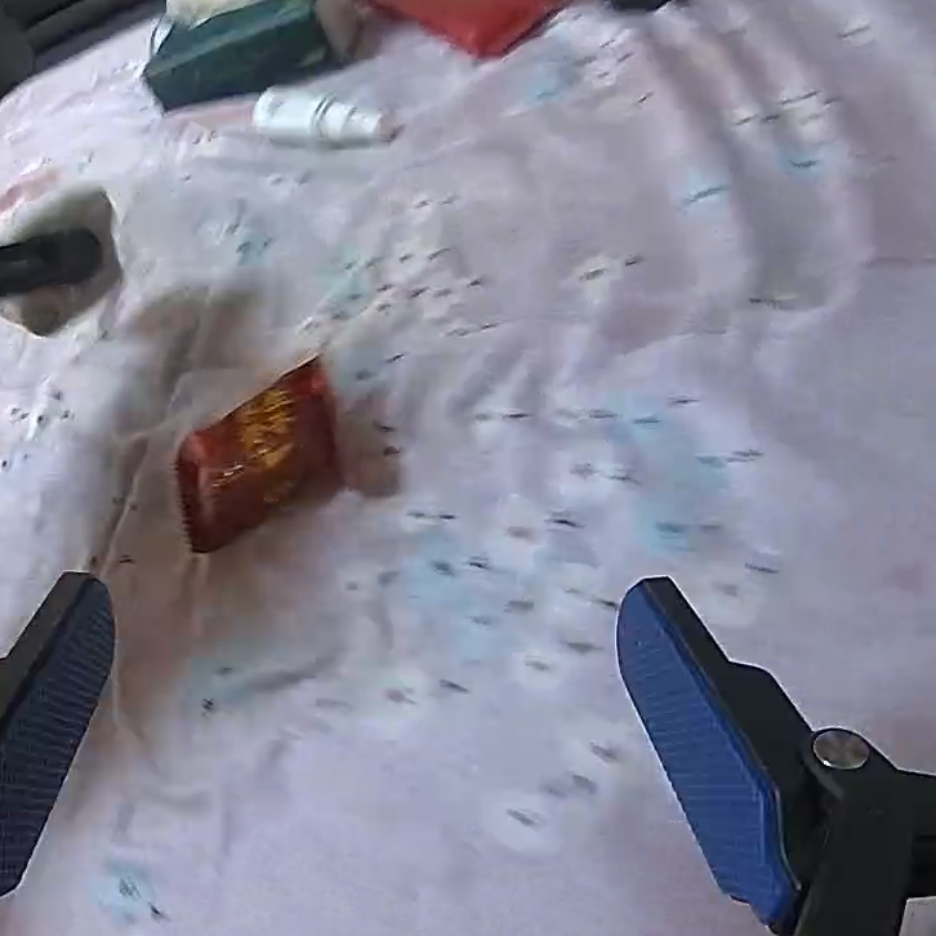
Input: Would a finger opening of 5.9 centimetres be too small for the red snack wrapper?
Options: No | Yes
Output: No
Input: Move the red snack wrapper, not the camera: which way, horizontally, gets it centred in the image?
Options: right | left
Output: right
